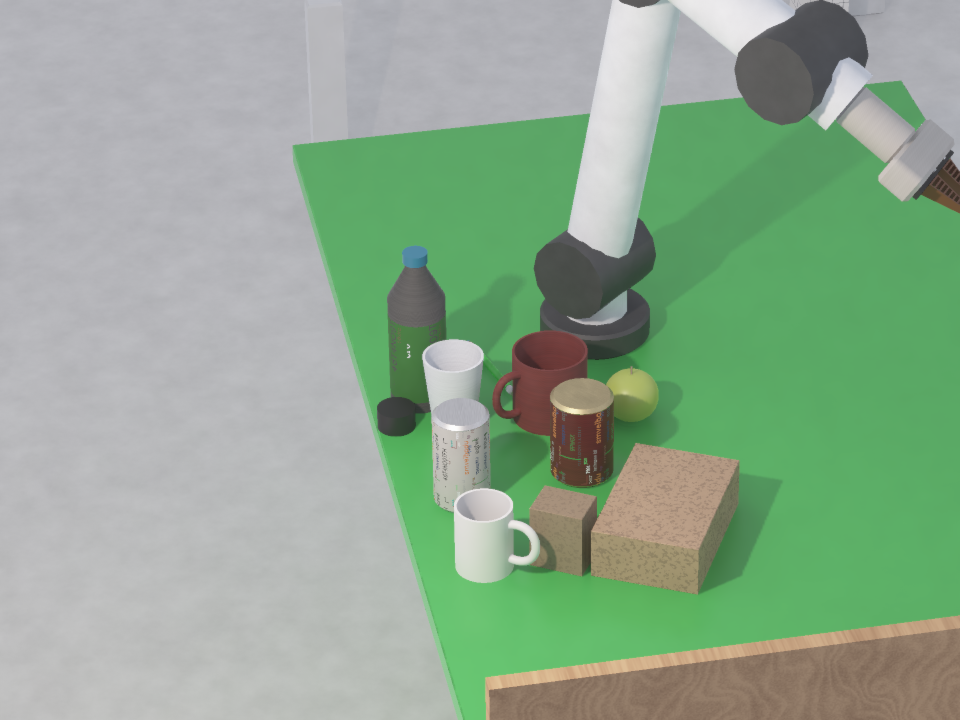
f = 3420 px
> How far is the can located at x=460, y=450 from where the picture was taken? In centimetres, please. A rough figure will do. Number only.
390
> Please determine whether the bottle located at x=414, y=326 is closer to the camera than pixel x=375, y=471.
Yes.
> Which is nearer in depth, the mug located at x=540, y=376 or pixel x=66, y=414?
mug located at x=540, y=376
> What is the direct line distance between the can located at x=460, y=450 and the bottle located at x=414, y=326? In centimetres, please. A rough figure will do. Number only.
22
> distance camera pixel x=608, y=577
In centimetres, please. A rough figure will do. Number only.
384
